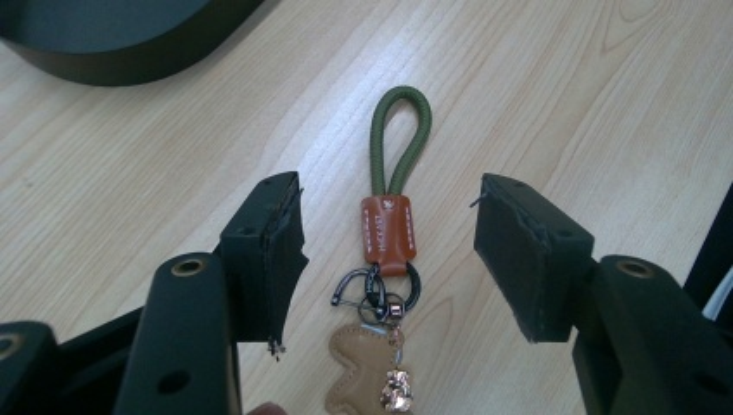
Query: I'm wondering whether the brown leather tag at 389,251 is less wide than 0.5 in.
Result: no
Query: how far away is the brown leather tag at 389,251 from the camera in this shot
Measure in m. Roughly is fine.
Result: 0.18 m
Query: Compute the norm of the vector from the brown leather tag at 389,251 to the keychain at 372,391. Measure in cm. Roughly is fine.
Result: 7 cm
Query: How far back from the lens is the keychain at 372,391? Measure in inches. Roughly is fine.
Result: 7 in
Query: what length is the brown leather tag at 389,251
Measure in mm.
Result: 39 mm
